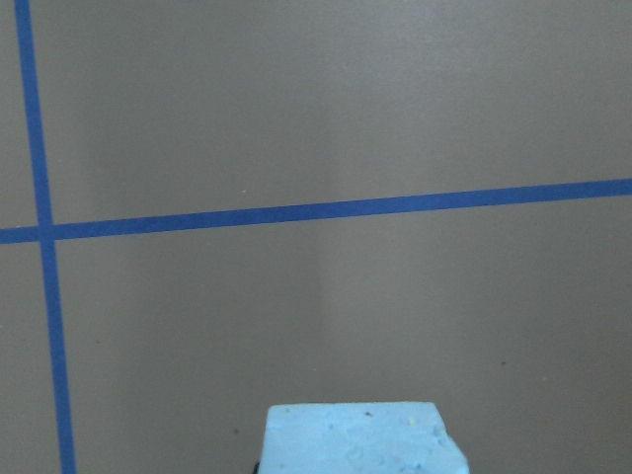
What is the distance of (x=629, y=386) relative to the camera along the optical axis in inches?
11.15

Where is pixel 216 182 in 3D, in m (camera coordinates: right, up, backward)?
(-0.064, 0.034, -0.292)

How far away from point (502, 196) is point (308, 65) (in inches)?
5.77

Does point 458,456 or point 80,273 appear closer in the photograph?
point 458,456

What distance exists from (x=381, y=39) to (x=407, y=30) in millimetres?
17

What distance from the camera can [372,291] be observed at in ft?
0.950

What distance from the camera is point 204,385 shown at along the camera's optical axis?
0.295 m

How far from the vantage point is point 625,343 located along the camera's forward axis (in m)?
0.283

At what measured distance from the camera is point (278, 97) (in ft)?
0.949

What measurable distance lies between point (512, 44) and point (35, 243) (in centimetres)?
33.0

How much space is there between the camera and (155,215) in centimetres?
29.4

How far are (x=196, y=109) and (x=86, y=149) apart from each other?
7.6 centimetres

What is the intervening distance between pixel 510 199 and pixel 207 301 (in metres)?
0.202

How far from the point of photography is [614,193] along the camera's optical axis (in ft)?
0.923

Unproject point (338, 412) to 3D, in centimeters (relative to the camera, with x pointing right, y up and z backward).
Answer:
(0.7, -5.3, -13.5)

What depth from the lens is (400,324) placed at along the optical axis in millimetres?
289

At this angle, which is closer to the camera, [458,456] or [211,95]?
[458,456]

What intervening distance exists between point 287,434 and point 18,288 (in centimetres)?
25.6

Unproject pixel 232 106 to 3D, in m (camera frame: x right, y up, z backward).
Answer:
(-0.053, 0.082, -0.291)

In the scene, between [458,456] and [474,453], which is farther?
[474,453]

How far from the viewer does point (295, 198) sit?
290mm
